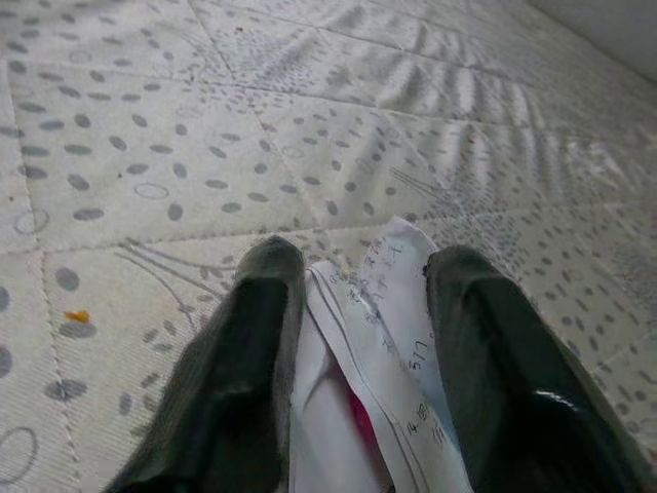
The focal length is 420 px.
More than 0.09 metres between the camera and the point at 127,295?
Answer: yes
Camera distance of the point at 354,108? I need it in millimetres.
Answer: approx. 276 millimetres
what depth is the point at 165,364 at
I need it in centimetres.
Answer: approx. 12.3 centimetres
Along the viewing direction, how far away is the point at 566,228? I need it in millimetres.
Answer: approx. 300 millimetres
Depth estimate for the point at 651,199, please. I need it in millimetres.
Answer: approx. 448 millimetres
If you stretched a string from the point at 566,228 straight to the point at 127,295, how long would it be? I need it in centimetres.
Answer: approx. 29.3 centimetres
